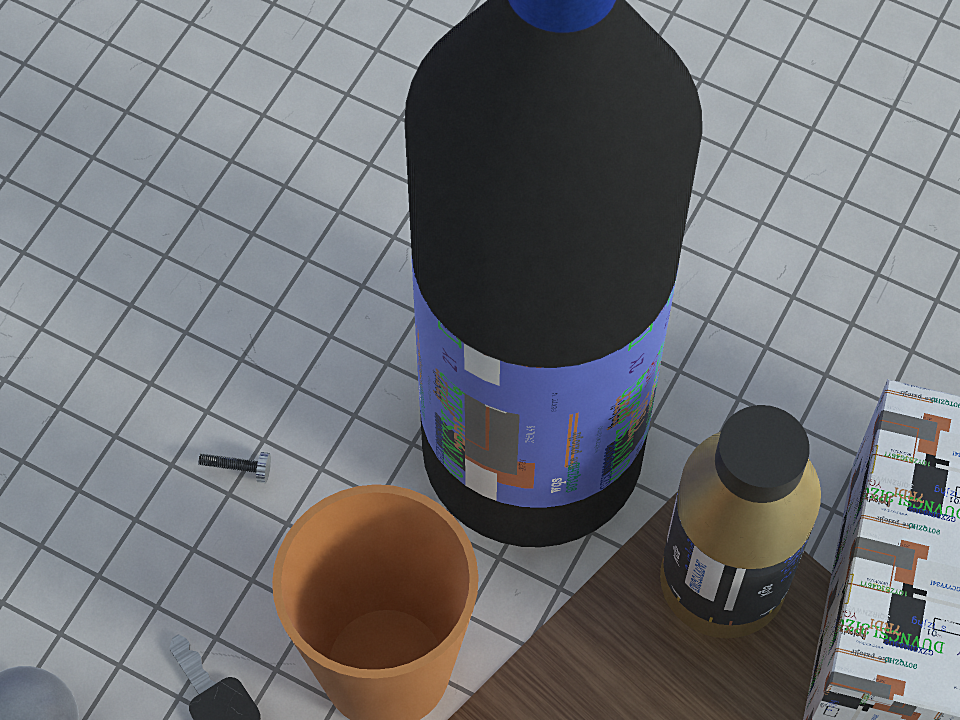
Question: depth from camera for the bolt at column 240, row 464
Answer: ~79.6 cm

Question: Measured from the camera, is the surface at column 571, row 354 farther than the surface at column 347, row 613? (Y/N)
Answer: N

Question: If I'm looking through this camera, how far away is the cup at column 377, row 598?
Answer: ~76.5 cm

